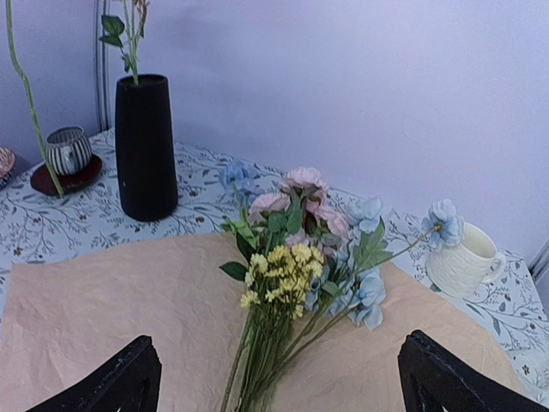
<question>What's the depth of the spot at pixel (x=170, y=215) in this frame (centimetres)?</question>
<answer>roughly 45.2 cm</answer>
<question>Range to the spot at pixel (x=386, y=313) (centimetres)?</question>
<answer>roughly 34.0 cm</answer>
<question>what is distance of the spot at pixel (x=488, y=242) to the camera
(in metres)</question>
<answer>roughly 0.382 m</answer>
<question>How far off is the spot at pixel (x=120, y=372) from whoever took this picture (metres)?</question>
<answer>roughly 0.069 m</answer>
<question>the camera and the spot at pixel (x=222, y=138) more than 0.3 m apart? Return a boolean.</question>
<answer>true</answer>
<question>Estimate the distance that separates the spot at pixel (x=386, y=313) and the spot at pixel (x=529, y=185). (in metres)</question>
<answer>roughly 0.418 m</answer>
